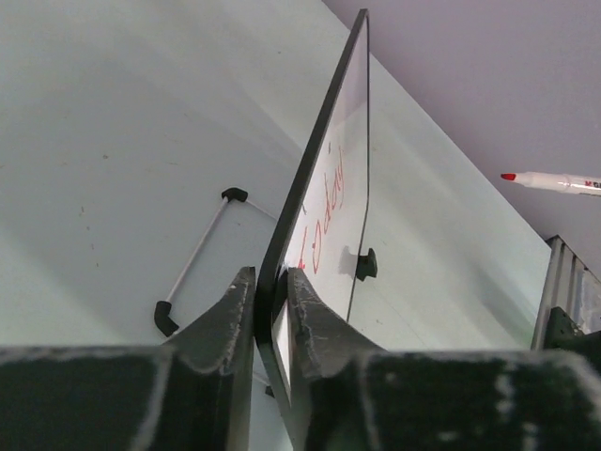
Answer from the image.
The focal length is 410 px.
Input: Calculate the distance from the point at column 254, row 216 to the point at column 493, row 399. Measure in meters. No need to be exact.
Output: Roughly 0.36 meters in a straight line.
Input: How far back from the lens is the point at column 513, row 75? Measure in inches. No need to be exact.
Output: The depth is 27 inches.
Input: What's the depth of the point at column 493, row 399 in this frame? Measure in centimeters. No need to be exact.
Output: Roughly 3 centimeters from the viewpoint.
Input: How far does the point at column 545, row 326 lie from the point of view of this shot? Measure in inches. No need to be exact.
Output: About 23 inches from the camera.
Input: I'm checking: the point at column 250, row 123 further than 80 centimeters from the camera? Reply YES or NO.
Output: NO
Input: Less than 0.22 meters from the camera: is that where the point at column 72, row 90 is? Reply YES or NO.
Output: NO
